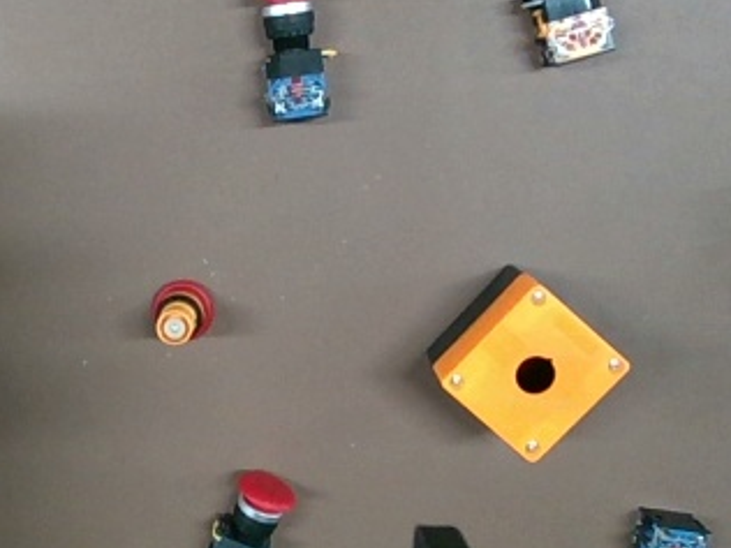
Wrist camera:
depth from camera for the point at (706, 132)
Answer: 555 millimeters
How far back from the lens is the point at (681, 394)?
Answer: 586 millimeters
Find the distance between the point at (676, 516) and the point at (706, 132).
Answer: 238 millimeters
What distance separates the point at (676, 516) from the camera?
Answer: 598 millimeters
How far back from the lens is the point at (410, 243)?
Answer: 552 millimeters
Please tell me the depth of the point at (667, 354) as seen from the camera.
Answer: 581 millimeters
